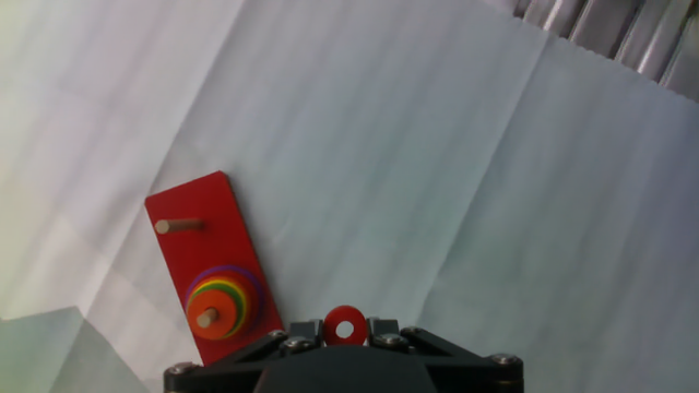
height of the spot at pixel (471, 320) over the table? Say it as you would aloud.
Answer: Zero centimetres
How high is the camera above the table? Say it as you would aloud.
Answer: Thirty-six centimetres
